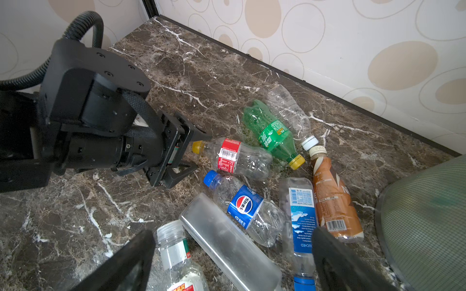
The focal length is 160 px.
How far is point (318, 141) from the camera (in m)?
0.348
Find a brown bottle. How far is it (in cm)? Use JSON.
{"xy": [332, 199], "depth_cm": 27.3}
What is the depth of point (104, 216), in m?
0.310
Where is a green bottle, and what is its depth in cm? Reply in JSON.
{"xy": [272, 133], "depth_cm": 32.2}
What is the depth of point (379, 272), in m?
0.278
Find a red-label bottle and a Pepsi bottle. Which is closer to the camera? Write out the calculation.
Red-label bottle: pixel (239, 159), depth ≈ 30.2 cm
Pepsi bottle: pixel (247, 209), depth ≈ 26.3 cm
Comparison: 26.3 < 30.2
Closer: Pepsi bottle
